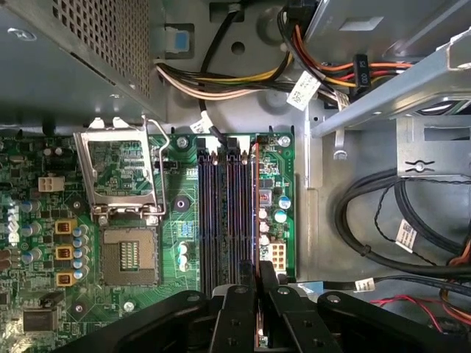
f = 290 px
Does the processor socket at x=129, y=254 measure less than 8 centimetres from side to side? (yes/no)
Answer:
Yes
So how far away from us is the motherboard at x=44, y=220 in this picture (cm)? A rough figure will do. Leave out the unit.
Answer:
21
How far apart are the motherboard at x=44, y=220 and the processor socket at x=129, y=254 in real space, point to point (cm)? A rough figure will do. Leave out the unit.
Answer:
7
